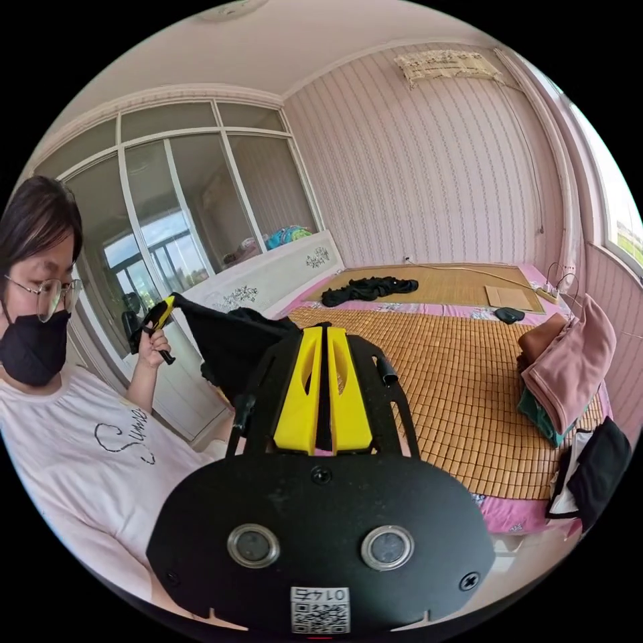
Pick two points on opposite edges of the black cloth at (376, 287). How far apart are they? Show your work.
Real size ≈ 85.5 cm
Edge pixels: (322, 296), (416, 281)
Apparent size = √((416 − 322)² + (296 − 281)²) = 95 px
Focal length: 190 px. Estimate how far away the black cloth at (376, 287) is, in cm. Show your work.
Distance from the camera = focal length × real size / apparent size = 190 × 85.5 / 95 = 171.0 cm
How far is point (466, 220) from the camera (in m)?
1.398
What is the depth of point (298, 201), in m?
2.309
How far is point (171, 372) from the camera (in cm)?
123.3
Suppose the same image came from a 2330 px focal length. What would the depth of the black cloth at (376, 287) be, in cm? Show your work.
Distance from the camera = focal length × real size / apparent size = 2330 × 85.5 / 95 = 2097.0 cm
